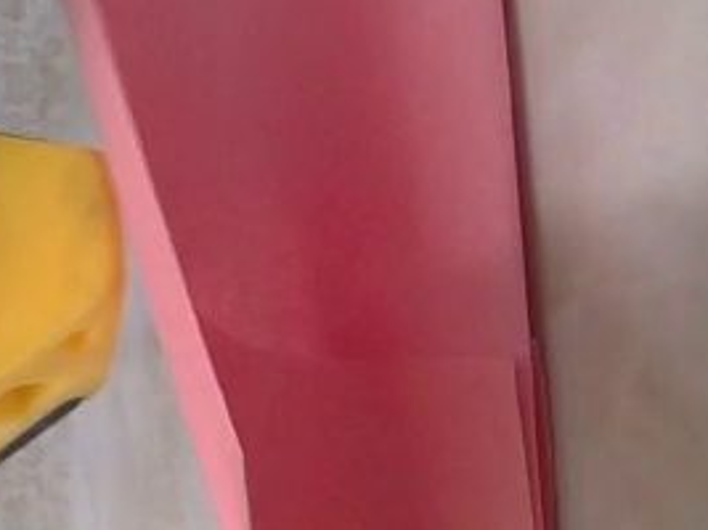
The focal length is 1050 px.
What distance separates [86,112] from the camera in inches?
9.42

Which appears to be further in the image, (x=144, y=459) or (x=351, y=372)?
(x=144, y=459)

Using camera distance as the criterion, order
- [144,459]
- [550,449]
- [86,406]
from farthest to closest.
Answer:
[86,406] > [144,459] > [550,449]

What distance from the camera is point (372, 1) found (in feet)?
0.347

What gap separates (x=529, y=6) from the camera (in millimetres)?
96

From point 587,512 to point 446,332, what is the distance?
20 millimetres

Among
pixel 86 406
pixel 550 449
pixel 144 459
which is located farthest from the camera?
pixel 86 406

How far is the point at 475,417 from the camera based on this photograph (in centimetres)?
9.6

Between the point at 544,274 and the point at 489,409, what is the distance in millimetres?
13

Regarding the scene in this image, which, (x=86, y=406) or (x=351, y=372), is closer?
(x=351, y=372)

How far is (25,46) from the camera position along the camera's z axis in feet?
1.023

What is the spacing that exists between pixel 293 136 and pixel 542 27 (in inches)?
1.06

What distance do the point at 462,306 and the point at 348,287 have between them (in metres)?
0.011

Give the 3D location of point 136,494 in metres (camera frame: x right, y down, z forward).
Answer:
(-0.043, 0.045, 0.201)

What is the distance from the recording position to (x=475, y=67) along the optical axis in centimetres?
10.0

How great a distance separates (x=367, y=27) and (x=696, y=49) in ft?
0.121

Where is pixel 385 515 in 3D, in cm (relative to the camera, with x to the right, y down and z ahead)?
(0.3, 2.3, 9.7)

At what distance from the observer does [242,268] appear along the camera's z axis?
0.103 meters

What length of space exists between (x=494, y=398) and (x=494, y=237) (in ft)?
0.048

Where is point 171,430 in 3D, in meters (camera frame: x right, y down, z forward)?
(-0.033, 0.029, 0.184)

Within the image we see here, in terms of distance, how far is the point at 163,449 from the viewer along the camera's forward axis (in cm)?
18.7

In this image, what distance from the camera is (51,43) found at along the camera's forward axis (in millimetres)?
276
